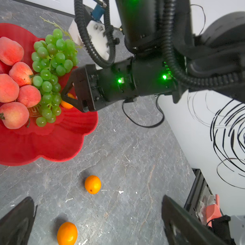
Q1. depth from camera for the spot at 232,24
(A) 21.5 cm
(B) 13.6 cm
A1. B

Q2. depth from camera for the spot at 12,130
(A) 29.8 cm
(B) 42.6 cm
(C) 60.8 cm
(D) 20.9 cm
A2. D

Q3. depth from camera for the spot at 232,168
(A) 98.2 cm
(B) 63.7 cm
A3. B

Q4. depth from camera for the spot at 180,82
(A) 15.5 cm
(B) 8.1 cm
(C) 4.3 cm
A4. A

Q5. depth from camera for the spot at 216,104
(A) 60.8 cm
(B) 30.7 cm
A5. A

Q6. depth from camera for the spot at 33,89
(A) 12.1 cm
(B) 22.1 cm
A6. B

